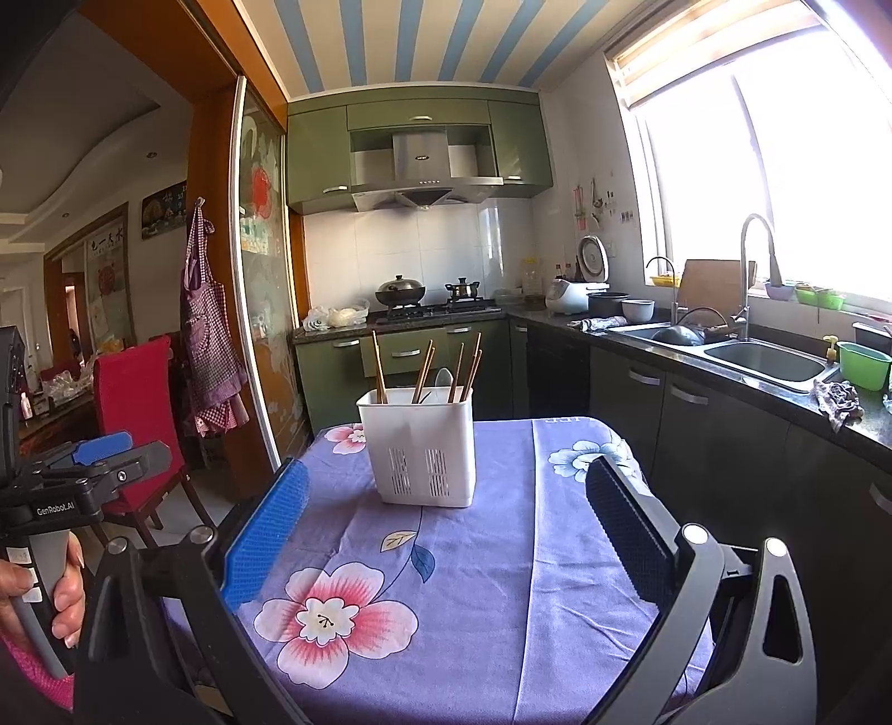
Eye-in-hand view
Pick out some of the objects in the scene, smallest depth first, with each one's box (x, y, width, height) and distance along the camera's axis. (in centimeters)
wooden cutting board: [678, 259, 78, 67], 100.4 cm
checkered apron: [182, 197, 64, 237], 121.7 cm
white rice cooker: [545, 235, 64, 79], 158.5 cm
silver range hood: [351, 129, 152, 82], 183.1 cm
dark wok with lid: [375, 275, 51, 32], 203.0 cm
black gas stove: [369, 298, 132, 27], 209.8 cm

